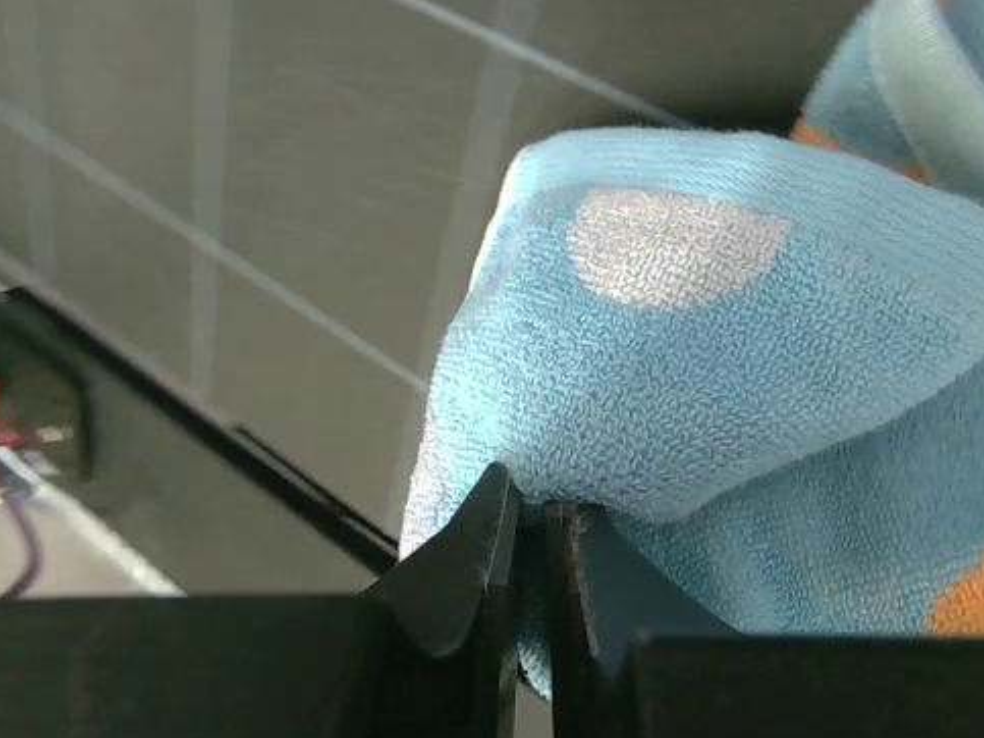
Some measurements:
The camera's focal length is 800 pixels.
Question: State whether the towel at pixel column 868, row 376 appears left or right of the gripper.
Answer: Going by the photo, right.

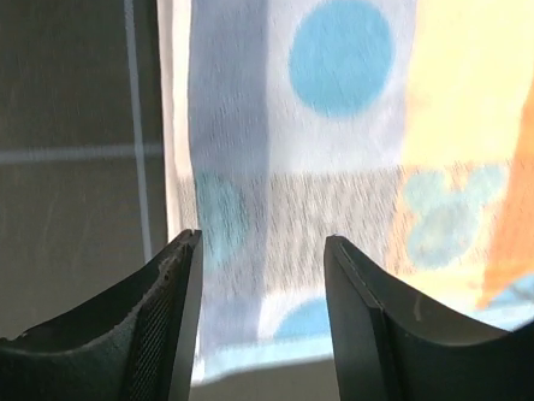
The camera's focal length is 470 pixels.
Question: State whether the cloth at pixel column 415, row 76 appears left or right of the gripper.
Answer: Going by the photo, right.

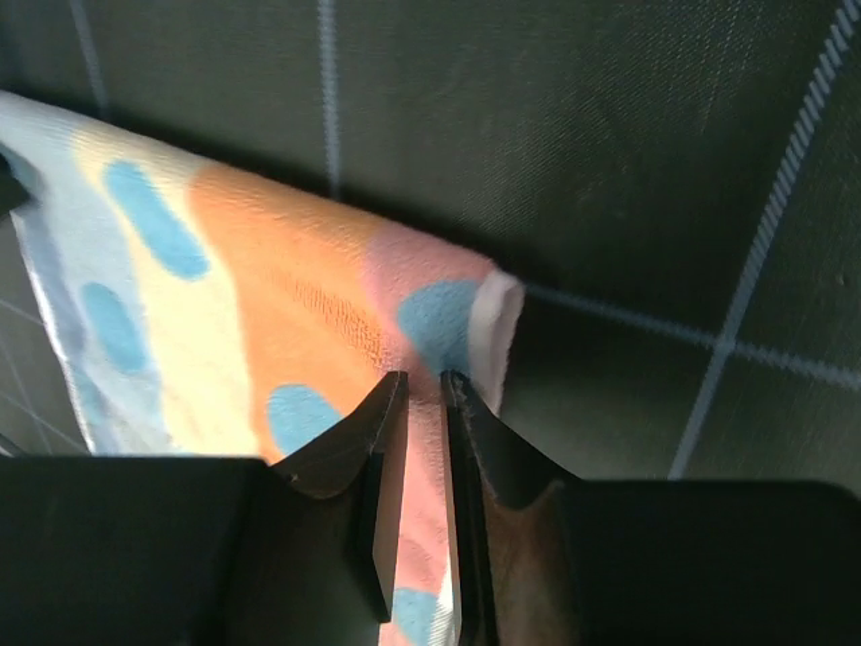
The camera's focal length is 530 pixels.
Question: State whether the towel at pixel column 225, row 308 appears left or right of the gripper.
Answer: Going by the photo, left.

